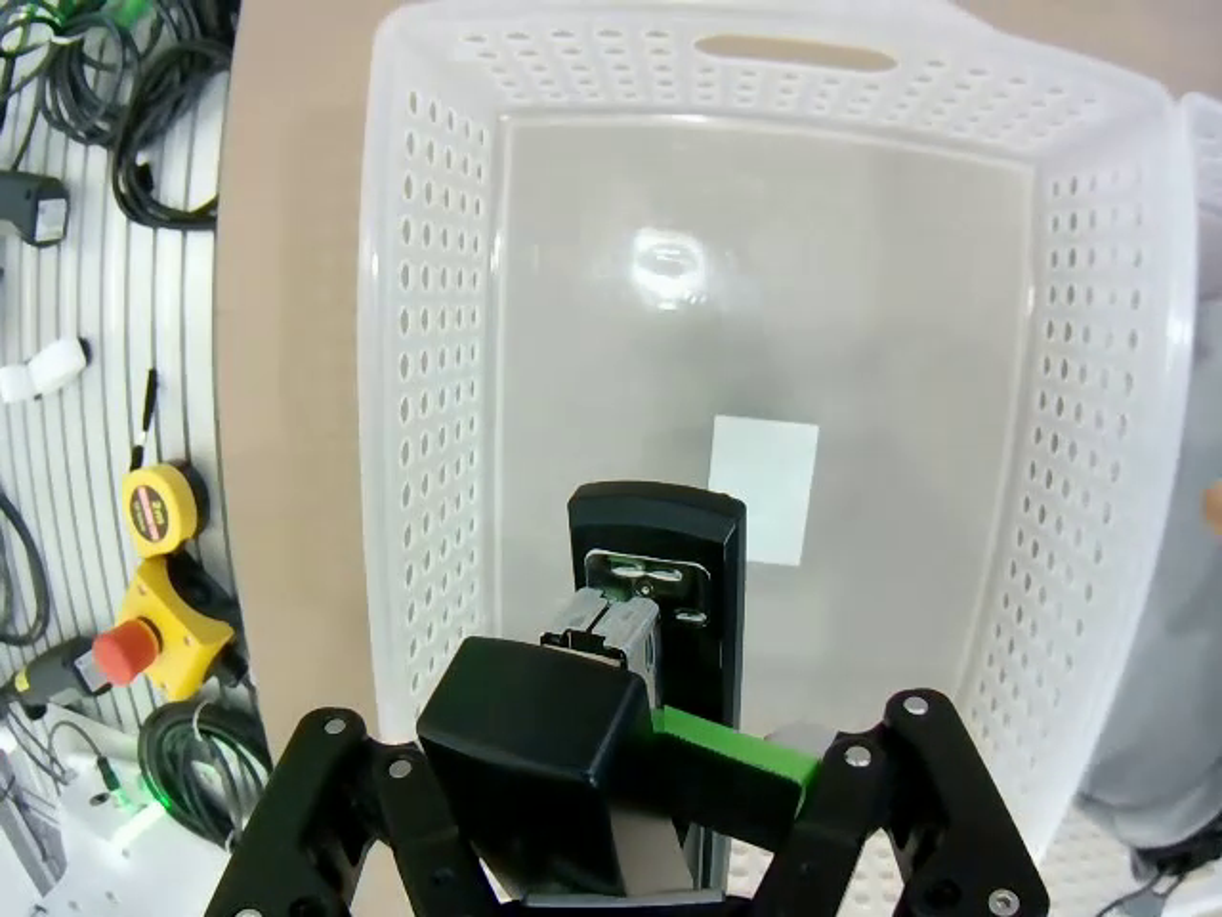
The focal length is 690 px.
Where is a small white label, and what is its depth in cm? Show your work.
Pixel: (764, 490)
Edge pixels: (753, 563), (766, 420)
Size in pixels = sqrt((766 - 753)^2 + (563 - 420)^2) = 144 px
True size ≈ 5.0 cm
Depth = focal length * true size / size in pixels = 690 * 5.0 / 144 = 24.0 cm
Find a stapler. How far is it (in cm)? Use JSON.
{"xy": [659, 558], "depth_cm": 12.3}
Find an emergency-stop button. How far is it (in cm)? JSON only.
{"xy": [134, 640], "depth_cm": 37.0}
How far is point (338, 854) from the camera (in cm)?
9.7
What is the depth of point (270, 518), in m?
0.27
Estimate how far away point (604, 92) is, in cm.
18.9
